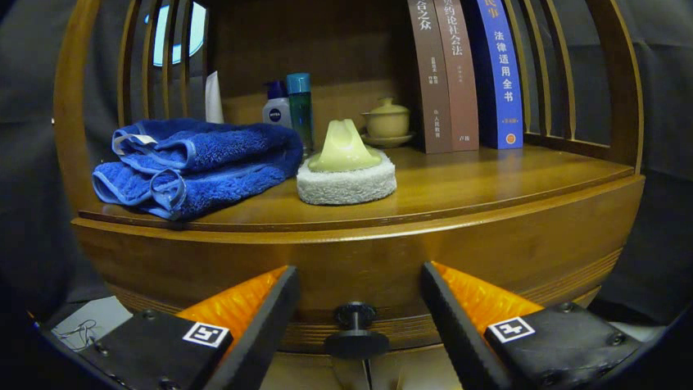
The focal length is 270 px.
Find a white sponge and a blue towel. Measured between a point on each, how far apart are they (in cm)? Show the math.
White sponge: pixel (354, 187), depth ≈ 17.2 cm
Blue towel: pixel (193, 164), depth ≈ 16.5 cm
Difference across the image ≈ 11.5 cm
Depth difference = 17.2 − 16.5 = 0.7 cm
Straight-line distance = √(difference across the image² + depth difference²) = √(11.5² + 0.7²) = 11.5 cm
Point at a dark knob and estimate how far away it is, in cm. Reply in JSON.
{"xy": [357, 344], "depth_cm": 9.8}
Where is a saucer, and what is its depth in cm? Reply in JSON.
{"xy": [390, 142], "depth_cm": 38.9}
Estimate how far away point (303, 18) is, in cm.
43.6
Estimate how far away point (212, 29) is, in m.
0.424
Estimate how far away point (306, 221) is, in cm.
14.7
